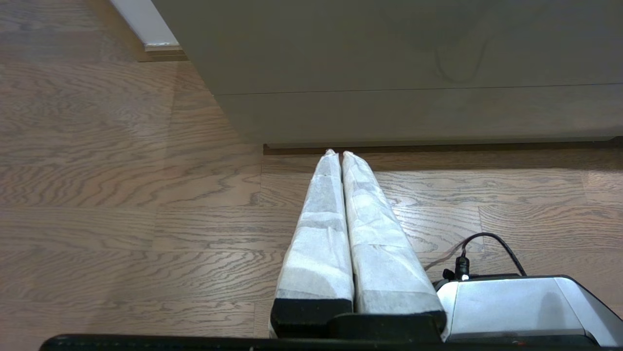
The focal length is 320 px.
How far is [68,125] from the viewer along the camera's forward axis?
1.037 metres

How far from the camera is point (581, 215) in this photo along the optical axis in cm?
87.7

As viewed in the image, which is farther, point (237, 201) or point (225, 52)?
point (237, 201)

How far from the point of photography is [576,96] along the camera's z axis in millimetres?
638

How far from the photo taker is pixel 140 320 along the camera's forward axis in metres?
0.858

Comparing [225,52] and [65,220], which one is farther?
[65,220]

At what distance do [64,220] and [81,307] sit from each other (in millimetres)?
267

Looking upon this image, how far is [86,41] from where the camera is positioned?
1.137 m

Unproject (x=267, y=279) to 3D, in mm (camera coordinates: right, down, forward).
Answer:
(-121, 267, 864)

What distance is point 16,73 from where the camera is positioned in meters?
1.112

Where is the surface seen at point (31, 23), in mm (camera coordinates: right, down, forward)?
(-1044, -586, 1177)

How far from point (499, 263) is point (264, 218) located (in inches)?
25.77

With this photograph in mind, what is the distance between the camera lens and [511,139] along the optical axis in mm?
860

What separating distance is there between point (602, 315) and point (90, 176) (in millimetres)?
1311

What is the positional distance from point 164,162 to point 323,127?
0.530 m

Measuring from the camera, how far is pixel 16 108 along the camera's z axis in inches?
42.07

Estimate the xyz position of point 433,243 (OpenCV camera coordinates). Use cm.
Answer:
(33.4, 17.3, 87.4)

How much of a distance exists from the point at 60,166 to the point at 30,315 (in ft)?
1.436

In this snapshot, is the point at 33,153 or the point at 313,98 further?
the point at 33,153

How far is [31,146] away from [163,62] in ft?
1.645

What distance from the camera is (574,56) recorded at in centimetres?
52.1
